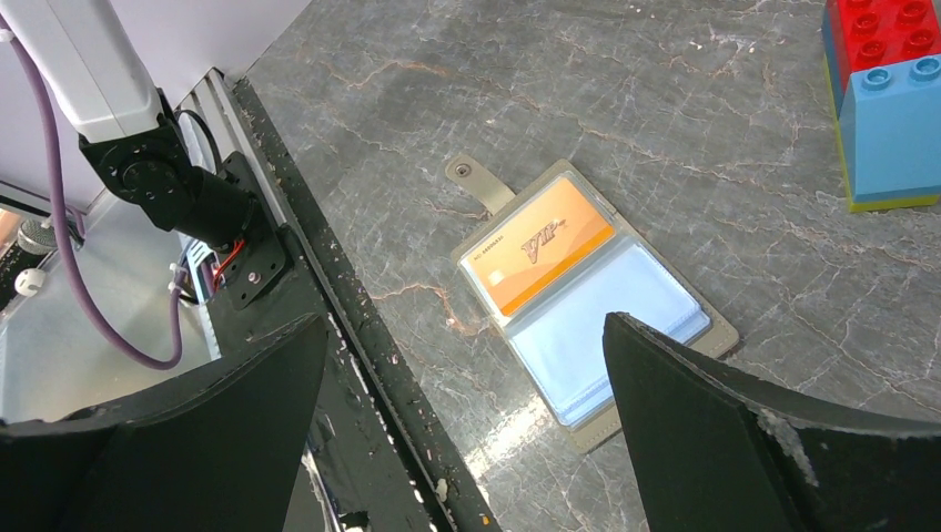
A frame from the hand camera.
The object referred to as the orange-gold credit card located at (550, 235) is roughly 8.7 cm long.
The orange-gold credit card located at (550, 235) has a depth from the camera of 30.3 cm.
